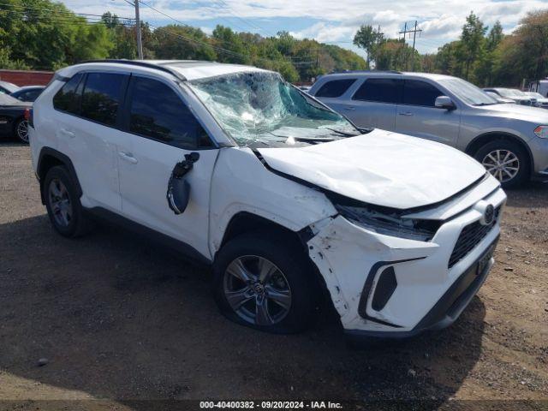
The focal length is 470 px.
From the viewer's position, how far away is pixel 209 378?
2.86 metres

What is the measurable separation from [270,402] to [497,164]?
6.24 m

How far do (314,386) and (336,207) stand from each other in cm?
107

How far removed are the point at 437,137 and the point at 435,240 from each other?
227 inches

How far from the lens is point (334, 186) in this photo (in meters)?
2.74

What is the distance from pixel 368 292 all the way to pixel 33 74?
4505 centimetres

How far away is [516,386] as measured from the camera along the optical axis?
2830mm

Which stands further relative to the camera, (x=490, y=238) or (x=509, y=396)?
(x=490, y=238)

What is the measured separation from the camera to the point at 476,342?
10.7ft

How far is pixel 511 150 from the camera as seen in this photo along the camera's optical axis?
24.0 feet

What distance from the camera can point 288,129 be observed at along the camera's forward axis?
3.81 meters

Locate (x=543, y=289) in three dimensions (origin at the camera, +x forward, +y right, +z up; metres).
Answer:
(4.06, 2.33, -0.73)

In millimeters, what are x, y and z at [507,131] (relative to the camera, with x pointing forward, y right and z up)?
(7305, 3628, 1152)

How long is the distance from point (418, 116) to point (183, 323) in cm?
605

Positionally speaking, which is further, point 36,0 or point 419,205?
point 36,0

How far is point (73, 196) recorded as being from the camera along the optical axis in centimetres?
468

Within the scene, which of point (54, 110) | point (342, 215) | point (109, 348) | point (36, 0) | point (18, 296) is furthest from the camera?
point (36, 0)

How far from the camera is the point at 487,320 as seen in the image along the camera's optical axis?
11.6ft

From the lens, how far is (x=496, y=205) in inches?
128

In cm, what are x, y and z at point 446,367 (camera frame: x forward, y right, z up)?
(298, 109, -103)

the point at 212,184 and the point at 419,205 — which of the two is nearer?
the point at 419,205

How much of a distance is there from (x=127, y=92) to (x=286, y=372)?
2.70m

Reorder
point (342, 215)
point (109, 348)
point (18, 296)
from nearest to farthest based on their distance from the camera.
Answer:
point (342, 215) → point (109, 348) → point (18, 296)
